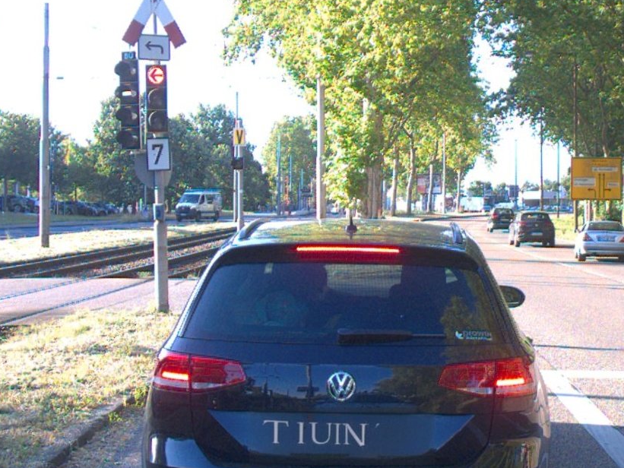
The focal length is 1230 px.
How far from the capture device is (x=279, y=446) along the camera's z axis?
4.70 m

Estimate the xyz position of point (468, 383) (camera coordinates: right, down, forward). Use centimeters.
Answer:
(61, 55, 476)

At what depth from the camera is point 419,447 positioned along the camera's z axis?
185 inches

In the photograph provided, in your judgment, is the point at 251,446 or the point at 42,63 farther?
the point at 42,63

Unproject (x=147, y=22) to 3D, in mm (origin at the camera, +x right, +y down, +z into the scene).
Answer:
(-2050, -2523, 15493)

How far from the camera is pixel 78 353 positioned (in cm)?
1177

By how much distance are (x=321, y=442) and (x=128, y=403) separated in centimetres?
456

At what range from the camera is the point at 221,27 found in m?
62.9

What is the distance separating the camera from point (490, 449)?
468 cm

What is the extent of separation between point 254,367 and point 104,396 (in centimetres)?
469

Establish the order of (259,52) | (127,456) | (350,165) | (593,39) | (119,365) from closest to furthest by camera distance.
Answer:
1. (127,456)
2. (119,365)
3. (350,165)
4. (259,52)
5. (593,39)

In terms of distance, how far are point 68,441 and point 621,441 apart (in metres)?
3.61

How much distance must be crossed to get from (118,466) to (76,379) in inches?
105

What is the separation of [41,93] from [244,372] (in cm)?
4018

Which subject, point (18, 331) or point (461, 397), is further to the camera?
point (18, 331)

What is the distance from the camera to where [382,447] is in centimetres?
477

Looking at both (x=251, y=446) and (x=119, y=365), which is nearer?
(x=251, y=446)

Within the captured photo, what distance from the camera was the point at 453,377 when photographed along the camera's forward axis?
4.69 metres

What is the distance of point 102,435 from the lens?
8123mm

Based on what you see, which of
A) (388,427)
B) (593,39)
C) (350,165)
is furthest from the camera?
(593,39)

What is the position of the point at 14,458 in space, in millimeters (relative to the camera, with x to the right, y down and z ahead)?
(-1669, 1203, 7082)

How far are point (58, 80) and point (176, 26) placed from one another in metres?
26.6

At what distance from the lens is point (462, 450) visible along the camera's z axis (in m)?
4.70
